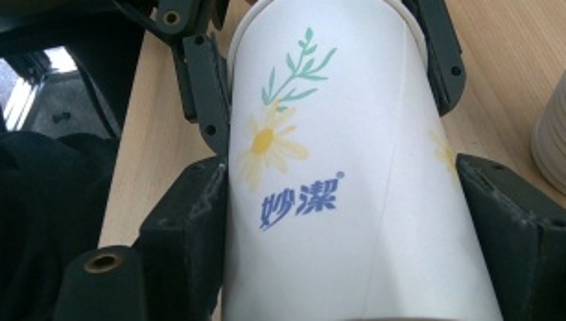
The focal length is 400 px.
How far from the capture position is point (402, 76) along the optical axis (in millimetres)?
87

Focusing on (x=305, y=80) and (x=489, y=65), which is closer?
(x=305, y=80)

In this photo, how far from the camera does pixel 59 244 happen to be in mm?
266

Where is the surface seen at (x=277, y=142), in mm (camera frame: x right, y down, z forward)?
(-1, -3, 80)

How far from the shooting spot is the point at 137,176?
0.239 m

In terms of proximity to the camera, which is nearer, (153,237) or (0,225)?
(153,237)

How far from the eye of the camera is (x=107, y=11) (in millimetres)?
378

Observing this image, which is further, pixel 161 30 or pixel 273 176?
pixel 161 30

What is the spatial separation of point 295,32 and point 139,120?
0.650ft

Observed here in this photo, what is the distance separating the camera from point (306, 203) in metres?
0.070

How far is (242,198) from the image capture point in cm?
8.0

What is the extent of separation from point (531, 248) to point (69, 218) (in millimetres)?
282

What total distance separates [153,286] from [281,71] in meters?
0.050

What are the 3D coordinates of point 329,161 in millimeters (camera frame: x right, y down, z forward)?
(9, 0, 73)

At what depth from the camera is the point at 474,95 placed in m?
0.234

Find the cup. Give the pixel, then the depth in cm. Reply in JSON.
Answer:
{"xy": [351, 189], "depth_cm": 7.0}

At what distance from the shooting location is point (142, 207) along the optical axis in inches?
8.88
